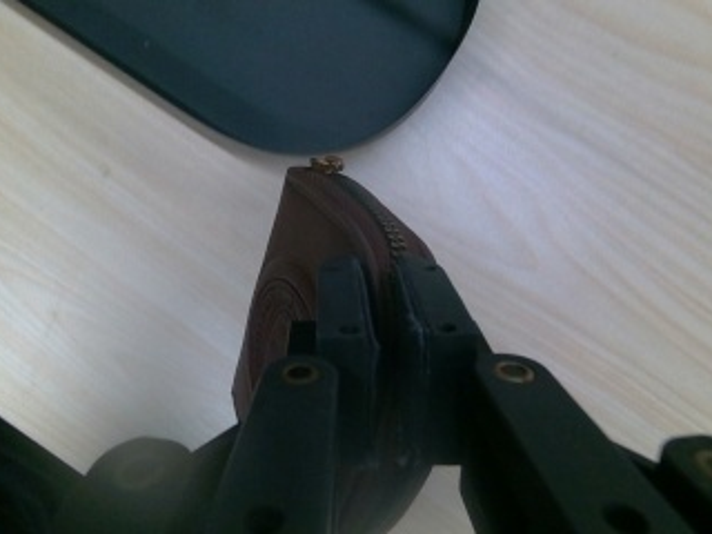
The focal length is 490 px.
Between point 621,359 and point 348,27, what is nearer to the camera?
point 348,27

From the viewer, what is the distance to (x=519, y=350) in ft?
0.83

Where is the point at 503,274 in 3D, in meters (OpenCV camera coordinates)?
(0.074, 0.004, 0.246)

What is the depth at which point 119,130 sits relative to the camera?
23.7cm

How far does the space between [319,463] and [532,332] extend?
21.8 cm

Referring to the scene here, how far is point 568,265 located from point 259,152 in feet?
0.54

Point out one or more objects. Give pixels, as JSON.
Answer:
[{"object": "pouch", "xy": [308, 261]}]

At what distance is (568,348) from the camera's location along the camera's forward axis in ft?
0.83

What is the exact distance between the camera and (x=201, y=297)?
249mm

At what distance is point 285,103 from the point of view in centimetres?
23.2

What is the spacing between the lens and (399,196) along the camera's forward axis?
241 millimetres

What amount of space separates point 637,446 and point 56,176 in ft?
1.09

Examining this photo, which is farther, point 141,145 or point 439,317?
point 141,145

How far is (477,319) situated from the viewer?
0.821 feet

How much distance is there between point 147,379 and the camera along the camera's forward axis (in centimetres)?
25.6

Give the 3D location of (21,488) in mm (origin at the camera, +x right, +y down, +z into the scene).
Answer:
(-222, 147, 308)

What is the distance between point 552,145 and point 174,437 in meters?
0.25

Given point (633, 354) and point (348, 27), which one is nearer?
point (348, 27)
